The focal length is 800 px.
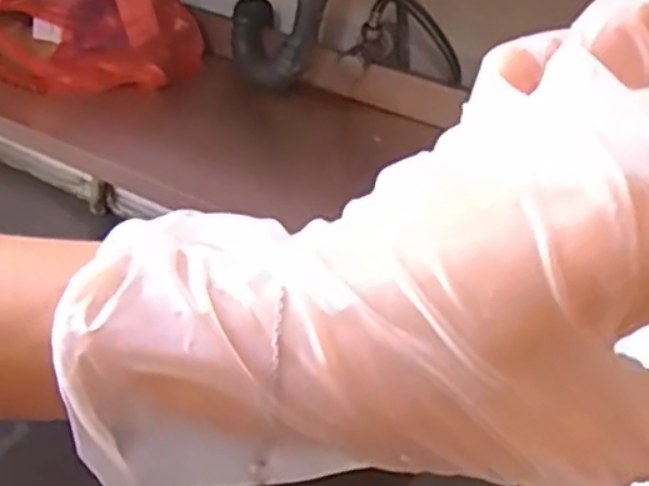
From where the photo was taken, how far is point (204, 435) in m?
0.169

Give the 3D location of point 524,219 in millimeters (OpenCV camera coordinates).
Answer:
(35, -5, 148)

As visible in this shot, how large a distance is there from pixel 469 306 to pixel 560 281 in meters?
0.016

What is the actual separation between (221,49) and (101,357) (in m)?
0.932

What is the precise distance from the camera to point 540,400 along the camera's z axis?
151mm

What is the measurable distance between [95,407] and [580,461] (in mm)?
93

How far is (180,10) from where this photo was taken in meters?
0.919

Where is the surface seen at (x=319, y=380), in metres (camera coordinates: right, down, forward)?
(-0.001, 0.026, 0.155)

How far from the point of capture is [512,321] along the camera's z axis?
14.8cm

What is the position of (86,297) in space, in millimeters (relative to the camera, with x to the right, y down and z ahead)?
(-49, 12, 162)

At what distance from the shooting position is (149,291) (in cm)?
16.5

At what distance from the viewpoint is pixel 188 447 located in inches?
6.74

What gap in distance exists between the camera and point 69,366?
160 millimetres

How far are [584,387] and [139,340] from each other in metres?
0.082

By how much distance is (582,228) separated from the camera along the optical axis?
0.472 ft

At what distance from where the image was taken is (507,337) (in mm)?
148

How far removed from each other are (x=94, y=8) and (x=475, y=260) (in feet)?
2.680

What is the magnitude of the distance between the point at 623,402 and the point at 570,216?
34mm
